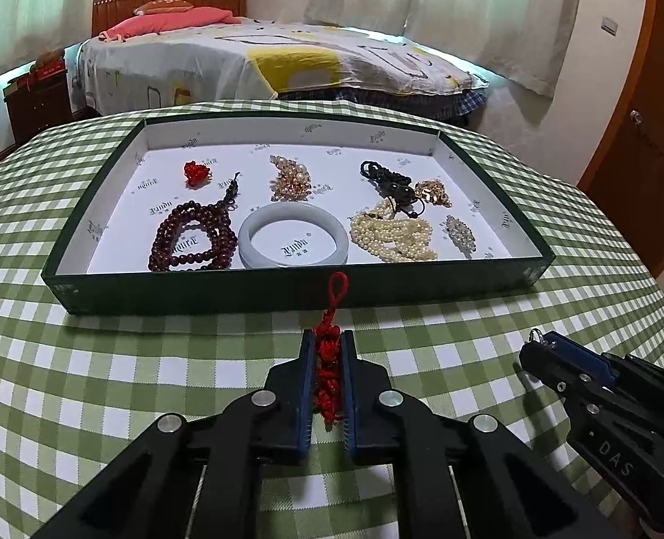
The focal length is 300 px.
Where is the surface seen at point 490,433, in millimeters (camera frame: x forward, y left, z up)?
(58, -38, -39)

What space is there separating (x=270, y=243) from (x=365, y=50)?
896mm

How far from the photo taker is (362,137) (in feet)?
1.004

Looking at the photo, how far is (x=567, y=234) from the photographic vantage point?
0.293 meters

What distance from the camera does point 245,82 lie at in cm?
41.8

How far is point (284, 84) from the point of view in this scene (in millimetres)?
469

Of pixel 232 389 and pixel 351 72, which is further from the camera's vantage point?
pixel 351 72

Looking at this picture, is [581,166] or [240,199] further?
[581,166]

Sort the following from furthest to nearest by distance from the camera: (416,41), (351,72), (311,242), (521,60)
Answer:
(416,41), (521,60), (351,72), (311,242)

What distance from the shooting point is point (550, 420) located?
0.132 m

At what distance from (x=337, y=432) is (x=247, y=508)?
0.286 feet

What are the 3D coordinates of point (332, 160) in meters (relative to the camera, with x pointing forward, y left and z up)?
(0.281, -0.001, 0.106)

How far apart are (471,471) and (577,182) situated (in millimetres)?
1825

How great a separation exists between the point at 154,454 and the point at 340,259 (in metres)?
0.152

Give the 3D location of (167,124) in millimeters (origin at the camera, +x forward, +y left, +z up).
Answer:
(245, 164, 144)

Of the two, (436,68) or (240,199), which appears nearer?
(240,199)

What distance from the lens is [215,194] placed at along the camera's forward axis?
0.714ft

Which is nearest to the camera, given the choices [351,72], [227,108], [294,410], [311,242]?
[294,410]

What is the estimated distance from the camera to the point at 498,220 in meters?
0.243

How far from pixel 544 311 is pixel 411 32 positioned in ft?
5.917

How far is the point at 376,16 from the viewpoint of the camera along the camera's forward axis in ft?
4.300

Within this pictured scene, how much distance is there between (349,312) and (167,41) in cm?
79.6

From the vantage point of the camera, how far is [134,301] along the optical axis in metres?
0.129
